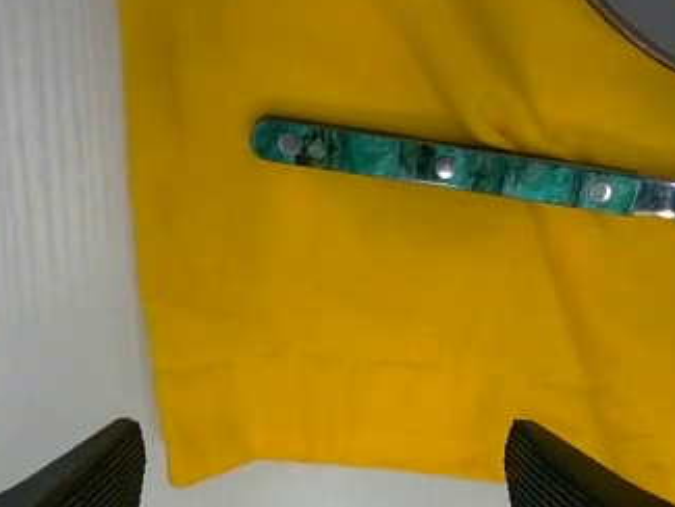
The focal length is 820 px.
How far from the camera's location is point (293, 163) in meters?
0.24

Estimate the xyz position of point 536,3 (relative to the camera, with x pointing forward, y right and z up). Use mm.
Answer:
(229, 54, 67)

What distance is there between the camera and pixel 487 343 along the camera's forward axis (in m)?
0.26

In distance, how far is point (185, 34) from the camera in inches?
9.13

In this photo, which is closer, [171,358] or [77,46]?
[77,46]

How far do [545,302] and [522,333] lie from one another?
1.2cm

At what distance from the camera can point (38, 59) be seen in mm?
239

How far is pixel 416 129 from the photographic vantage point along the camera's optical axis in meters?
0.24

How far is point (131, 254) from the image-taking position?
0.26 metres

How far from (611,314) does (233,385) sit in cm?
12.5

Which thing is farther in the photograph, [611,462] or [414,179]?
[611,462]

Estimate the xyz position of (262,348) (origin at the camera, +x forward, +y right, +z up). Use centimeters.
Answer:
(26.3, -2.4, -3.1)

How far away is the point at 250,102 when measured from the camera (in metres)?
0.24

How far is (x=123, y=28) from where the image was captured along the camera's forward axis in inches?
9.06

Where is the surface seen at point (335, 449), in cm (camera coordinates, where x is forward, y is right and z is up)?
(28.0, -0.1, -6.9)

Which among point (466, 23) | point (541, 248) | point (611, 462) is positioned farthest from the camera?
point (611, 462)

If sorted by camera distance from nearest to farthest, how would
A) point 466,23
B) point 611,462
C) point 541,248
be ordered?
point 466,23 → point 541,248 → point 611,462

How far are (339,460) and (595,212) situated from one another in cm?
11.9

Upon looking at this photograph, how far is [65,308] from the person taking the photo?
0.870ft

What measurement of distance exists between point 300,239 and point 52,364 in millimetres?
96

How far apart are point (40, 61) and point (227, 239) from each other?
0.239 feet

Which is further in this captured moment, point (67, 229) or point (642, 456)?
point (642, 456)

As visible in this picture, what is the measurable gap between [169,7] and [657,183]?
0.15 meters
